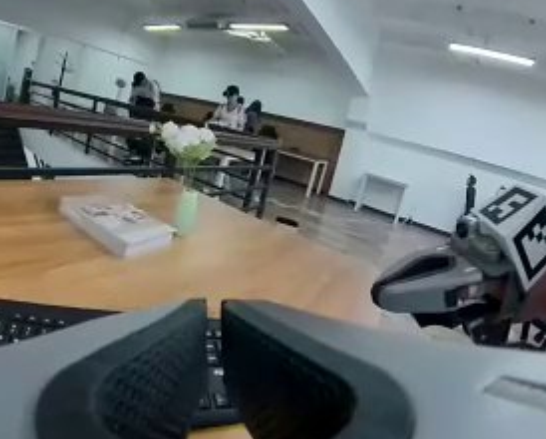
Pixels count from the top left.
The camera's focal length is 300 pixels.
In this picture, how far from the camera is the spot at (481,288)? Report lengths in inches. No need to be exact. 11in
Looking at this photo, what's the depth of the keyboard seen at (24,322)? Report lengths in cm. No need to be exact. 30cm
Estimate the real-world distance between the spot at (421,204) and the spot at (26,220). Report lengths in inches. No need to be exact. 227in
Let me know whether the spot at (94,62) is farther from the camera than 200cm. Yes
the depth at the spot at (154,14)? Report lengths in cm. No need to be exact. 528cm
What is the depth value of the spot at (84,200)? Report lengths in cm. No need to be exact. 70cm
